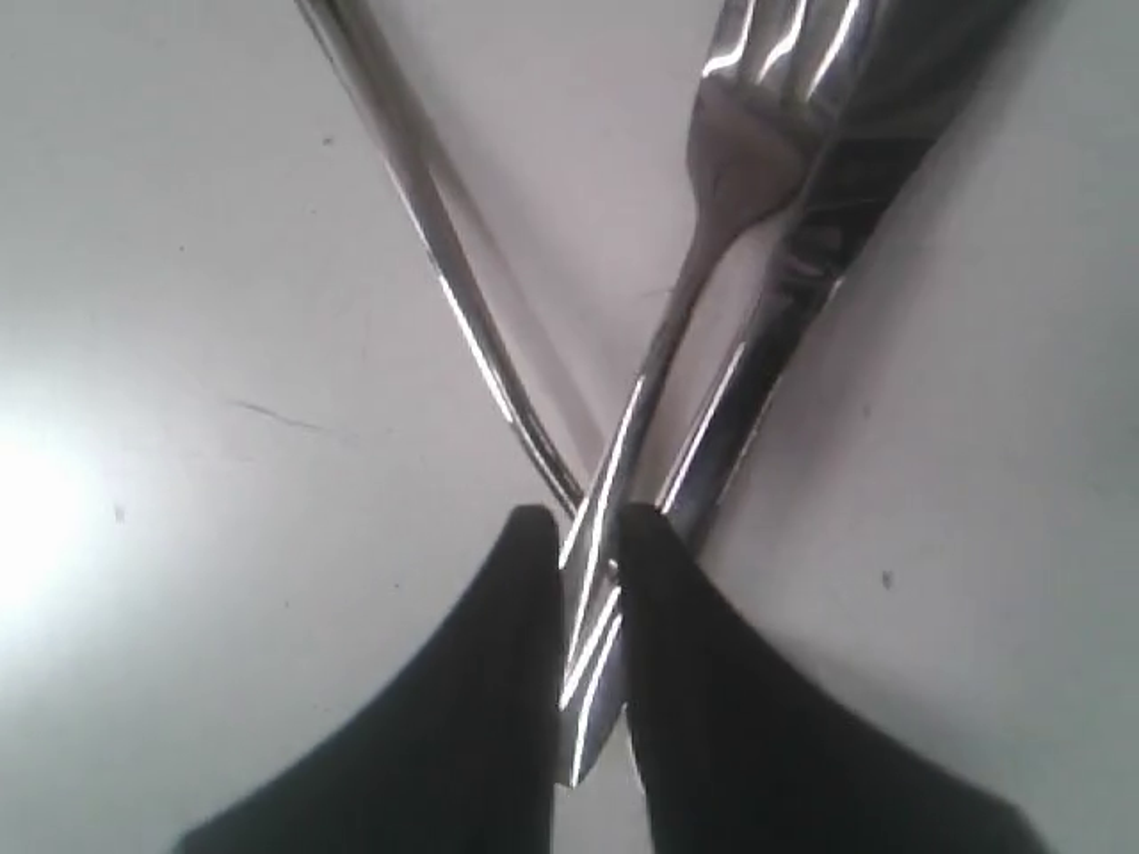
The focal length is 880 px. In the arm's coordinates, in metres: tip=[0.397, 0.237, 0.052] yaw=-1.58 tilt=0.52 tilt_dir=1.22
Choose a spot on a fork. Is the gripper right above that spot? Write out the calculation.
Fork: at (748, 145)
Going straight down, the gripper lands at: (699, 530)
Error right in the picture: about 0.005 m
Error up in the picture: about 0.069 m
Picture right, in the arm's axes = (cos(yaw), sin(yaw)) = (cos(-1.58), sin(-1.58)) = (-0.009, -1.000)
Picture up, in the arm's axes = (-sin(yaw), cos(yaw)) = (1.000, -0.009)
Move = error right * picture right + error up * picture up = 0.005 * (-0.009, -1.000) + 0.069 * (1.000, -0.009) = (0.069, -0.006) m
New position = tip + move = (0.397, 0.237) + (0.069, -0.006) = (0.466, 0.231) m
Distance to move = sqrt(0.069^2 + (-0.006)^2) = 0.069 m
Lined up (within 0.02 m)? 0.069 >= 0.02, so no
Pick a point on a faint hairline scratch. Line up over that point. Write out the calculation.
Faint hairline scratch: at (262, 410)
Going straight down, the gripper lands at: (699, 530)
Error right in the picture: about -0.123 m
Error up in the picture: about 0.006 m
Picture right, in the arm's axes = (cos(yaw), sin(yaw)) = (cos(-1.58), sin(-1.58)) = (-0.009, -1.000)
Picture up, in the arm's axes = (-sin(yaw), cos(yaw)) = (1.000, -0.009)
Move = error right * picture right + error up * picture up = -0.123 * (-0.009, -1.000) + 0.006 * (1.000, -0.009) = (0.007, 0.123) m
New position = tip + move = (0.397, 0.237) + (0.007, 0.123) = (0.404, 0.360) m
Distance to move = sqrt(0.007^2 + 0.123^2) = 0.123 m
Lined up to begin with (within 0.02 m)? 0.123 >= 0.02, so no
